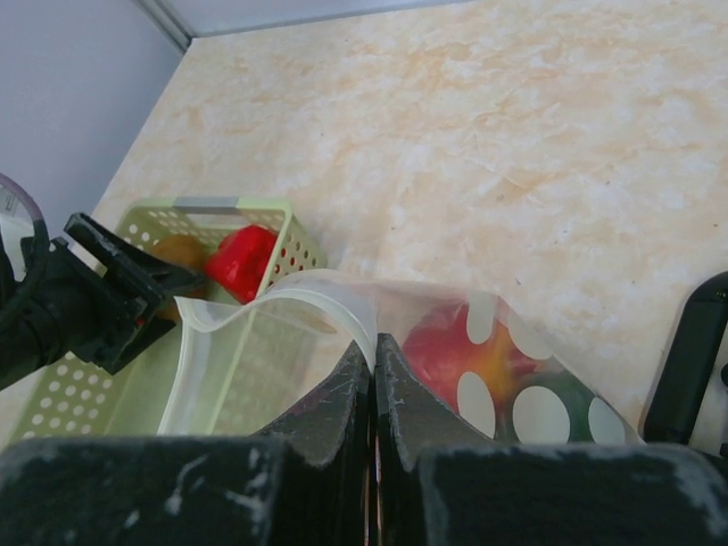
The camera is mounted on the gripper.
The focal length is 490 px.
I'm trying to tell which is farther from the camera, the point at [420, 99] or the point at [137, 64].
point at [137, 64]
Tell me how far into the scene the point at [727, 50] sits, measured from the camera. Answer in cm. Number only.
39.8
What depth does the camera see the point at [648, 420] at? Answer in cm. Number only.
29.7
